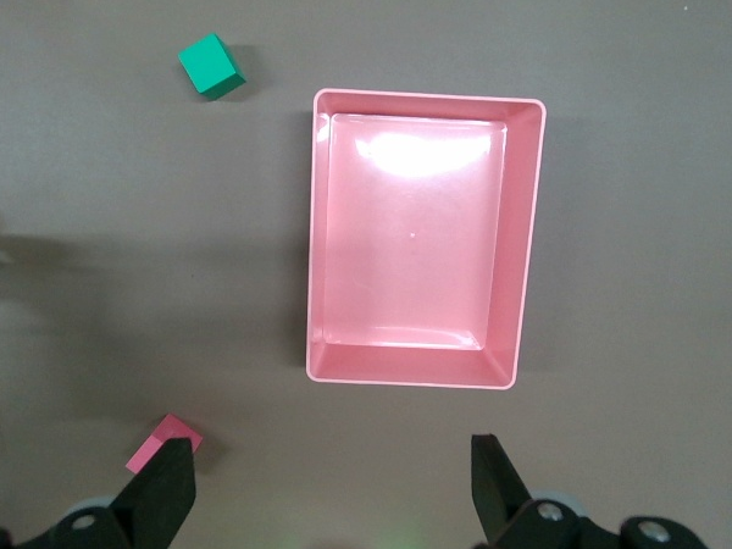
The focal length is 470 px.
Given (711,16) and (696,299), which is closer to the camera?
(711,16)

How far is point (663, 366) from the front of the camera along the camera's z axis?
647 millimetres

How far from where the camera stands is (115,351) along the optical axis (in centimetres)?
64.2

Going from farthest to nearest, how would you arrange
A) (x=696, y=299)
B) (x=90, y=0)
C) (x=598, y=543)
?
(x=696, y=299), (x=90, y=0), (x=598, y=543)

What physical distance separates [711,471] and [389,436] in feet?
1.540

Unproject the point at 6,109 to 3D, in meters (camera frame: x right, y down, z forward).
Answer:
(-0.444, -0.205, 0.575)

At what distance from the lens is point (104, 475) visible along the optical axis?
2.237ft

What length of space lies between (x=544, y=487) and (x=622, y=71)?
572 millimetres

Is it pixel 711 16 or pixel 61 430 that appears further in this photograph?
pixel 61 430

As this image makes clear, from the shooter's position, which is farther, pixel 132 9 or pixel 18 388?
pixel 18 388

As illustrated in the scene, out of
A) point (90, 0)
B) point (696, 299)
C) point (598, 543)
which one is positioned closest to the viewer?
point (598, 543)

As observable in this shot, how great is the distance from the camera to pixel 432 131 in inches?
22.87

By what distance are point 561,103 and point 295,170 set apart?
1.110 ft

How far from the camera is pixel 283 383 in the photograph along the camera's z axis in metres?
0.652

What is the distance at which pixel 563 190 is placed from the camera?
0.597m

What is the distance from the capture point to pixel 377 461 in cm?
67.7

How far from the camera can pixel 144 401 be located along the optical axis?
2.158ft

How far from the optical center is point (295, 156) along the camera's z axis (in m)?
0.589

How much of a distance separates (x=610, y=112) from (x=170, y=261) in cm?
58.9

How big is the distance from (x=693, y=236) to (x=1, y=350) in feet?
3.083

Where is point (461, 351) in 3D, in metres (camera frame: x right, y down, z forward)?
(0.128, 0.104, 0.634)

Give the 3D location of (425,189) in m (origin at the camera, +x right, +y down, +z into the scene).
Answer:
(0.075, -0.107, 0.596)

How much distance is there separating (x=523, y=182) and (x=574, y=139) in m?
0.117
